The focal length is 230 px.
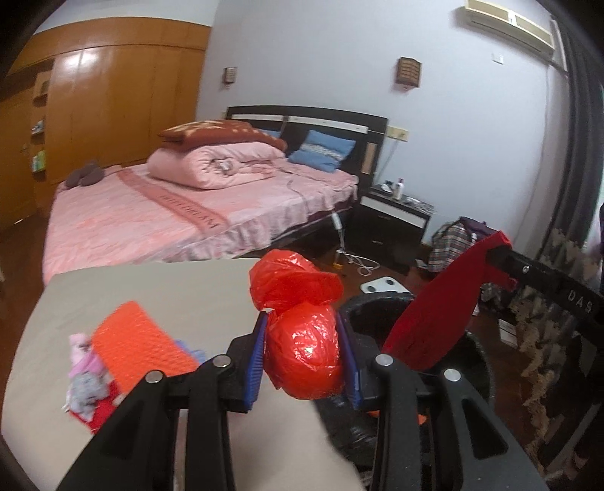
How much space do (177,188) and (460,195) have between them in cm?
186.0

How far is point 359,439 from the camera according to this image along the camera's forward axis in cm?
19.0

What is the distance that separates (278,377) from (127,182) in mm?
1549

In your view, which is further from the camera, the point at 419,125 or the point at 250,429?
the point at 419,125

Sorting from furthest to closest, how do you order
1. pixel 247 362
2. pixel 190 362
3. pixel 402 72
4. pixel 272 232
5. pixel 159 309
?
1. pixel 402 72
2. pixel 272 232
3. pixel 159 309
4. pixel 190 362
5. pixel 247 362

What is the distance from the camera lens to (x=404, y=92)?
1.311 meters

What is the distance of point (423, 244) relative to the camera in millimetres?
1670

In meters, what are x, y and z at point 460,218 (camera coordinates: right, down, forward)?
(1.099, -0.272, 1.313)

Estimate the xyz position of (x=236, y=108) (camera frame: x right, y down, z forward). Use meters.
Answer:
(-0.756, -1.725, 2.206)

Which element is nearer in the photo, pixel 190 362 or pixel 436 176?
pixel 190 362

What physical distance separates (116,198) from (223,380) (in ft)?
4.058

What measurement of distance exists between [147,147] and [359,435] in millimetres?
3479

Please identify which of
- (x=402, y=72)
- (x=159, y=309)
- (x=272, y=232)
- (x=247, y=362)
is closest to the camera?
(x=247, y=362)

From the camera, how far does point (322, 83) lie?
1.629 metres

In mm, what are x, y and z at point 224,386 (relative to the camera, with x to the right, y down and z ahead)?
(-26, 43, 66)

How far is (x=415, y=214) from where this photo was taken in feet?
4.265

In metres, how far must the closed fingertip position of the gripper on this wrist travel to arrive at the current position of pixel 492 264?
0.153

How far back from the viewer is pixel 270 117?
6.564ft

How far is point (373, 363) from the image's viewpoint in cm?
7.3

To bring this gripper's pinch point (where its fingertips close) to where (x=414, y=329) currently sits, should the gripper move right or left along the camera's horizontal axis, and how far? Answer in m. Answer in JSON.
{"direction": "right", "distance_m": 0.107}

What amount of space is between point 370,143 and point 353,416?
1.804m

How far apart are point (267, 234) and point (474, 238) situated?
1273mm

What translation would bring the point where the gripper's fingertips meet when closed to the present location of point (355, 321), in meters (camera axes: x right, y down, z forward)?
(0.093, 0.076, 0.253)

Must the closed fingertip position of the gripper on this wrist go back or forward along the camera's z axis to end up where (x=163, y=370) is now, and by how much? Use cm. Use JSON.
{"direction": "forward", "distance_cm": 5.3}

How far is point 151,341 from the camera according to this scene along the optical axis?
20.7 centimetres

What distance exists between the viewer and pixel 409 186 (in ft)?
5.216

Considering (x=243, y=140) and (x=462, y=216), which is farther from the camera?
(x=462, y=216)
